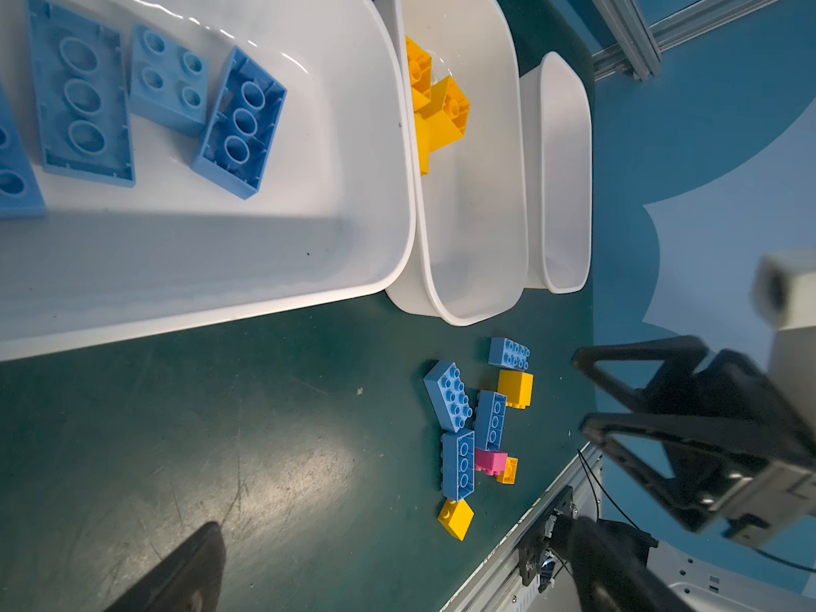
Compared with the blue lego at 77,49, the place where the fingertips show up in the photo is lower.
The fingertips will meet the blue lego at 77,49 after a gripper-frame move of 13 centimetres left, 12 centimetres up and 12 centimetres forward.
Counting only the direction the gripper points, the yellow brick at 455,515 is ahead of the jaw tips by 18 centimetres.
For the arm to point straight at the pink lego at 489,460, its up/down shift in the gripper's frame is 21 centimetres down.
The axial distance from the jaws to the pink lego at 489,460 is 23 centimetres.
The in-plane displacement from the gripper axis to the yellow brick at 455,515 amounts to 7 centimetres right and 24 centimetres down.
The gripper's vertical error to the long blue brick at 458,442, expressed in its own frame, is 17 centimetres down.
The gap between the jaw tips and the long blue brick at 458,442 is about 27 centimetres.
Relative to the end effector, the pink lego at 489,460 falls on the right.
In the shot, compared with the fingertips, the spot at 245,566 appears lower.
